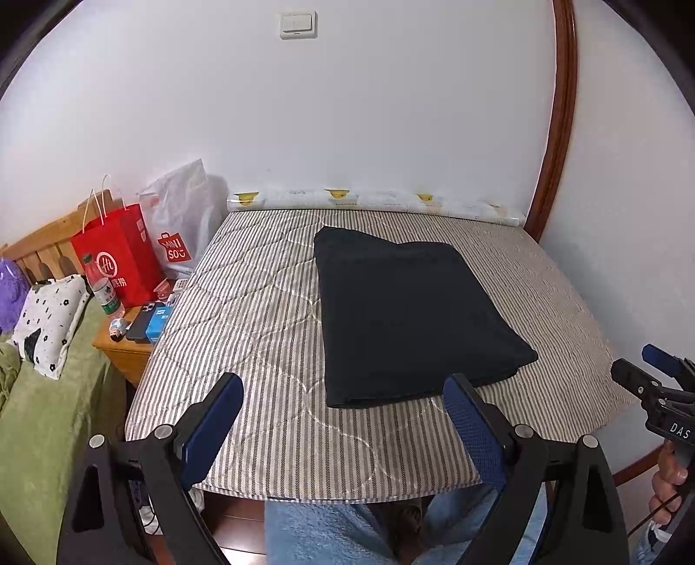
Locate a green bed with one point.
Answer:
(39, 413)

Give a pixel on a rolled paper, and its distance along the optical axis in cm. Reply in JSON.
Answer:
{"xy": [374, 202], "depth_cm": 66.1}

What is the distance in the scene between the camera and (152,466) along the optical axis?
0.049 metres

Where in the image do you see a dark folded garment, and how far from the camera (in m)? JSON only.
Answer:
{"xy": [408, 317], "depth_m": 0.326}

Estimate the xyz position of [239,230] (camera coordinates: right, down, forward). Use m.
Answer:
(-0.245, -0.167, 0.586)

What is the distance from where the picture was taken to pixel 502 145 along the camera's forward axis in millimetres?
596

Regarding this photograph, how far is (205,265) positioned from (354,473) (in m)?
0.455

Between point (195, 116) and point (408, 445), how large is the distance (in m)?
0.842

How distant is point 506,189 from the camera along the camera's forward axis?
68.7cm

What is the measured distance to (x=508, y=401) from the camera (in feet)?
0.945

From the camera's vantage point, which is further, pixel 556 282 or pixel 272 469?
pixel 556 282

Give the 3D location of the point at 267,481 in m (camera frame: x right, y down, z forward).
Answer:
(-0.077, 0.185, 0.219)

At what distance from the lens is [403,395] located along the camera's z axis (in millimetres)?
268

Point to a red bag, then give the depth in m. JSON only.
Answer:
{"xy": [117, 261], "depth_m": 0.521}

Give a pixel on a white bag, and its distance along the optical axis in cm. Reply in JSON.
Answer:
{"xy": [183, 217], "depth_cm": 57.4}

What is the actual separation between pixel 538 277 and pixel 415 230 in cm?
32.9

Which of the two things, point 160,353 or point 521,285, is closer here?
point 160,353

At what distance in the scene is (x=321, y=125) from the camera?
1.884 feet

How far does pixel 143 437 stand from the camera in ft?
0.754

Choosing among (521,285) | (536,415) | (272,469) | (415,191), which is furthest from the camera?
(415,191)

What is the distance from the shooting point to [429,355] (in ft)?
0.935

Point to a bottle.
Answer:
[102,287]

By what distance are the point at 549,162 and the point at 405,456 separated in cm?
91.7
